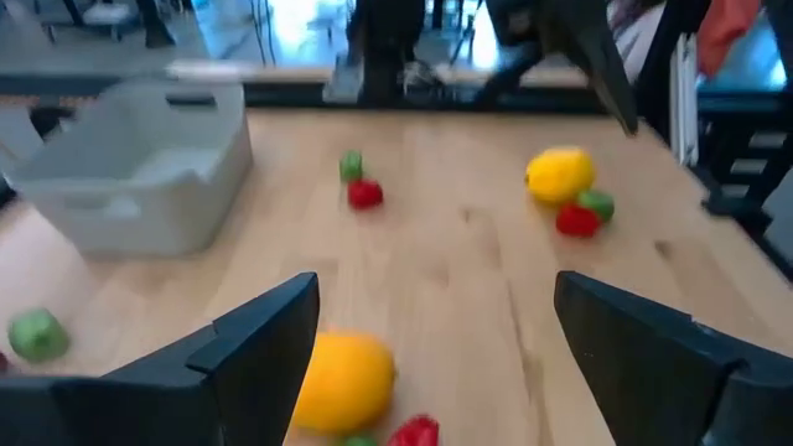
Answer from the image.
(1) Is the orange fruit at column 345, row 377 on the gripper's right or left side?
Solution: left
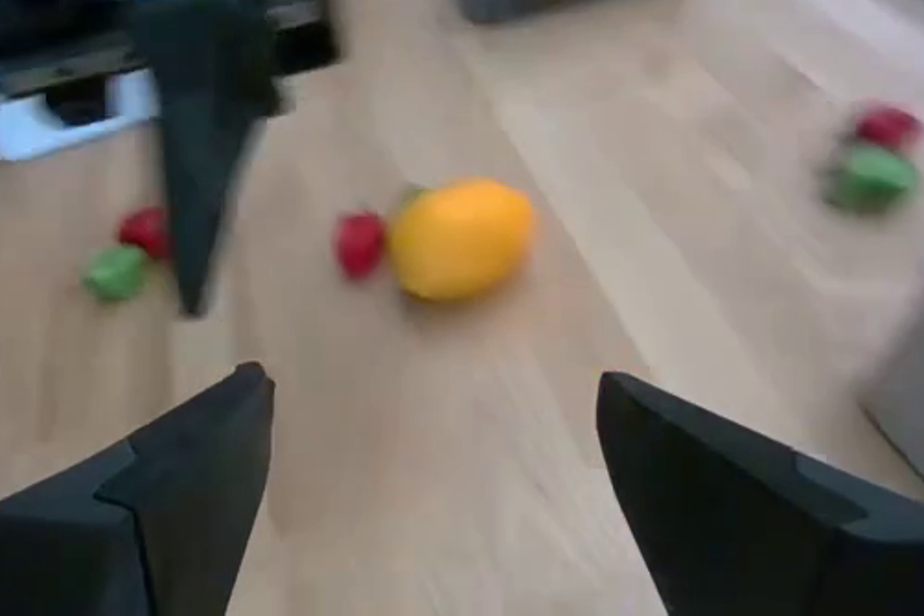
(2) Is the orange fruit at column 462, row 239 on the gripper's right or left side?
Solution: right
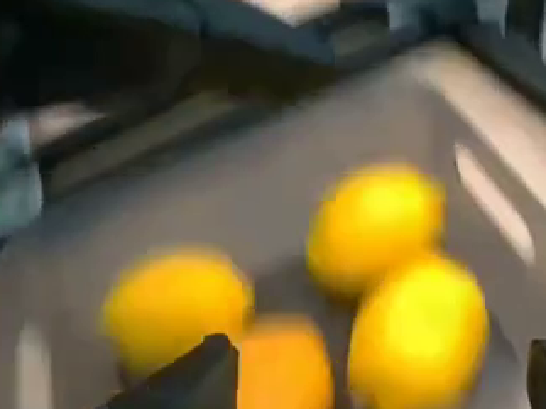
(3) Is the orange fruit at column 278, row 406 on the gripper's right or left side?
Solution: left
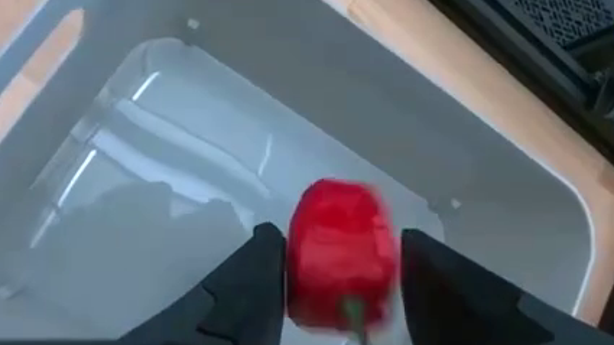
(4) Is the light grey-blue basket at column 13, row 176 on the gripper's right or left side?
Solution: left
